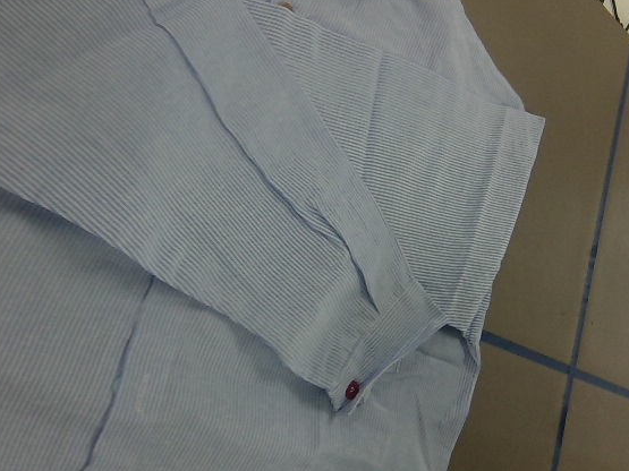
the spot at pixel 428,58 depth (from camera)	16.7 inches
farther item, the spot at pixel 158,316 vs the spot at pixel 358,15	the spot at pixel 358,15
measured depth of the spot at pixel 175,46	12.1 inches
